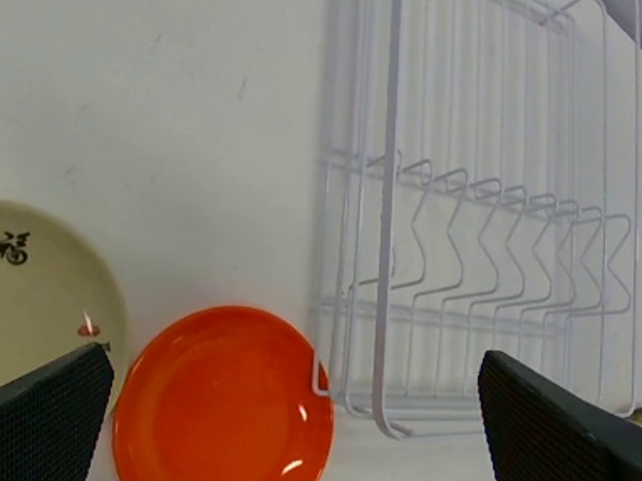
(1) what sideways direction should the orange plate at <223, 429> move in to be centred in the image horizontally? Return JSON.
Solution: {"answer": "right"}
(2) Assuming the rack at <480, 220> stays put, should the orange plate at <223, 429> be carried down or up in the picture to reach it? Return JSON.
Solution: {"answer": "up"}
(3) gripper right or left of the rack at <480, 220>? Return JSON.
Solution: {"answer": "left"}
